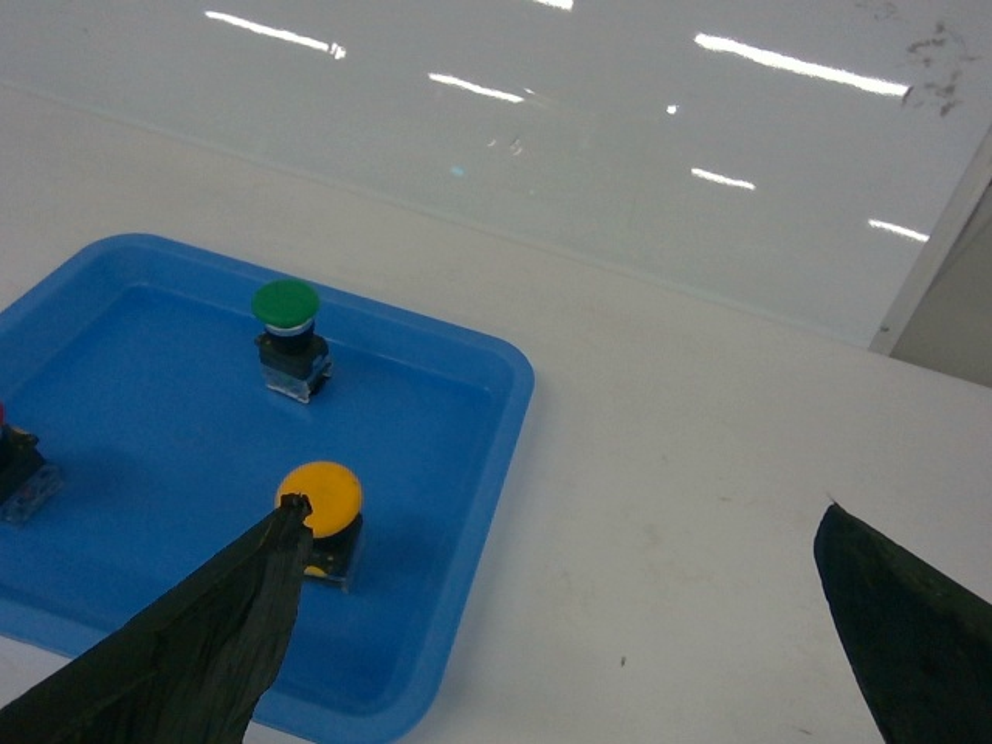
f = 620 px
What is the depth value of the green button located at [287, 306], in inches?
roughly 13.9 in
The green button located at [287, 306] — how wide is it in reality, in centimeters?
roughly 3.7 cm
